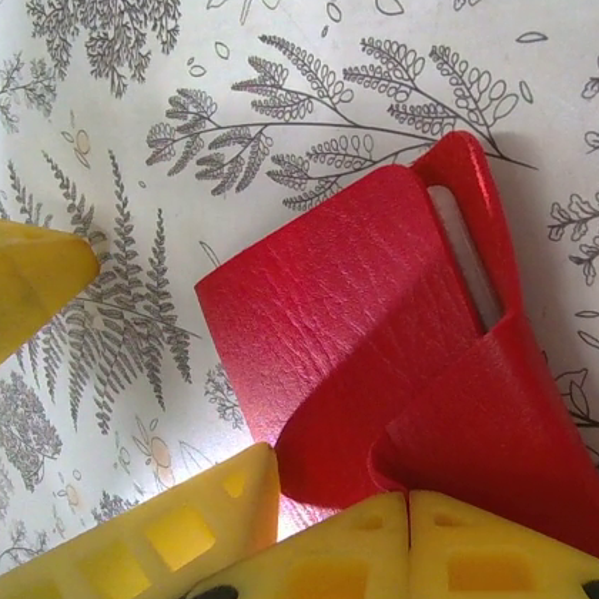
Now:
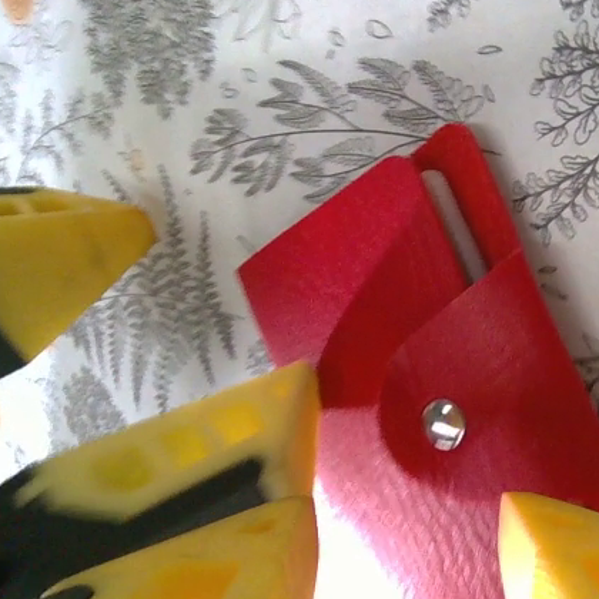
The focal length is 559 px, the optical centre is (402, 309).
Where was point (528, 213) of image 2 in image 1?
[568, 243]
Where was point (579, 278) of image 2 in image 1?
out of view
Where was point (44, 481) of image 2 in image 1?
out of view
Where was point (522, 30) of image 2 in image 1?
[577, 15]
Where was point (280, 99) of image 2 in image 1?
[259, 82]
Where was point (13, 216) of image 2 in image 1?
out of view
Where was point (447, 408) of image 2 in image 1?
moved
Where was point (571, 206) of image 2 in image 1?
out of view
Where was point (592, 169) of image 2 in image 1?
out of view
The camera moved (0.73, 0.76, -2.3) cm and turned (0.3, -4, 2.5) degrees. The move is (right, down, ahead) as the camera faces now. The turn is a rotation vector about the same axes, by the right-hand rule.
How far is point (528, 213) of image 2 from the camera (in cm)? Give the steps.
Match in image 1: (568, 243)
Lens distortion: small
With the camera's turn undone = (568, 243) rotated by (-0.3, 4, -2.5) degrees = (608, 236)
Disparity in x = 608 - 528 = 80 px
Pixels from centre = 608 - 402 = 206 px
Depth = (focal length * move right - pixels from centre * move ahead) / disparity = (559 * 0.73 - 206 * (-2.3)) / 80 = (408.07 - (-473.8)) / 80 = 881.87 / 80 = 11.0 cm
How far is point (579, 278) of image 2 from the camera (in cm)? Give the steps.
Match in image 1: out of view, so can't triangulate
Depth: about 10.7 cm
